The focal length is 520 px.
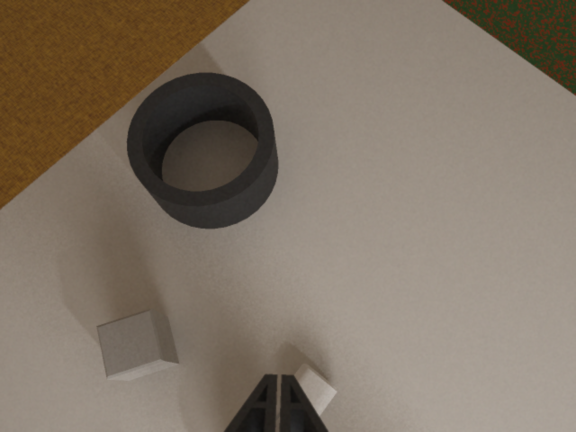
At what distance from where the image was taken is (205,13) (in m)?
1.241

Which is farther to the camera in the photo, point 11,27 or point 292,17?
point 11,27

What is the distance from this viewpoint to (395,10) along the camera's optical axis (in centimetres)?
42.2

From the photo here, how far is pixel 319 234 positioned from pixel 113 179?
0.156 metres

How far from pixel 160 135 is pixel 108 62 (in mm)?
944

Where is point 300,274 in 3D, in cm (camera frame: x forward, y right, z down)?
(35.7, 0.8, 4.0)

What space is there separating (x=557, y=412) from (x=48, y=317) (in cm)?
33.4

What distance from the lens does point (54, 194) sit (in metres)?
0.383

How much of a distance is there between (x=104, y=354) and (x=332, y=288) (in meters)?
0.148

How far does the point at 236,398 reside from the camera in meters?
0.334

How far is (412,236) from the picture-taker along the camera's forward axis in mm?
363

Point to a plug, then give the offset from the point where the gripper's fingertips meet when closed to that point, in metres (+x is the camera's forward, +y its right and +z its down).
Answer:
(315, 388), offset (0.188, 0.019, 0.061)

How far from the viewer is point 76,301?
35.8 centimetres

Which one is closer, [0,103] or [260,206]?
[260,206]

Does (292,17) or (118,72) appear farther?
(118,72)

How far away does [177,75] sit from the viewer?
1.349 ft

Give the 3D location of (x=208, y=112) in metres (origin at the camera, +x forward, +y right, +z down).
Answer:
(0.386, -0.059, -0.076)

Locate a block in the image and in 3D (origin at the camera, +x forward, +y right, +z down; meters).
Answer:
(137,346), at (0.306, -0.088, 0.076)

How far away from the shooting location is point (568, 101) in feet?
1.281
